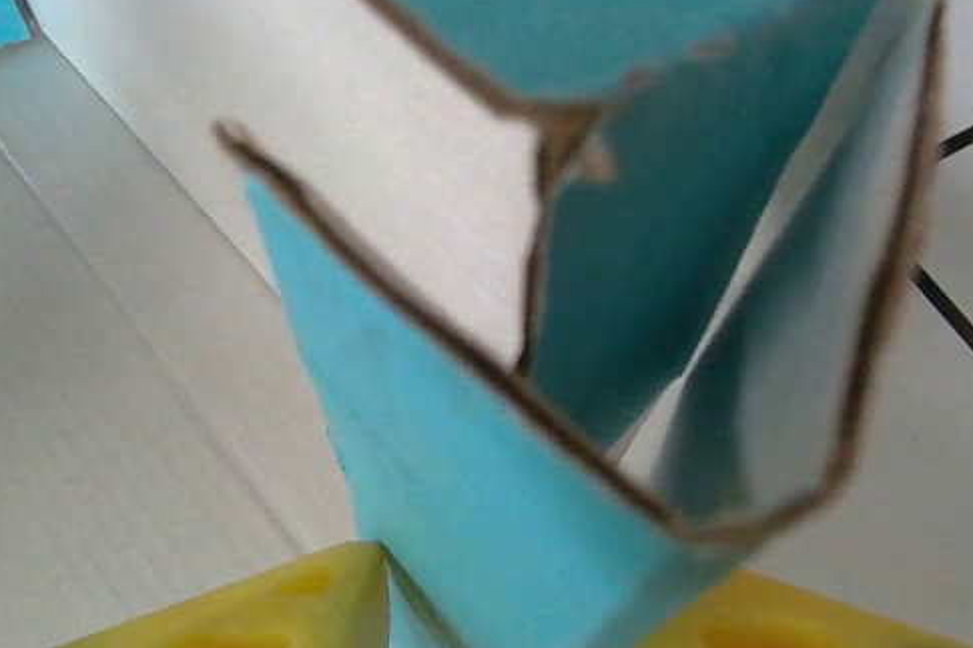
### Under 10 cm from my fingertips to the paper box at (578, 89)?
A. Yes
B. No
A.

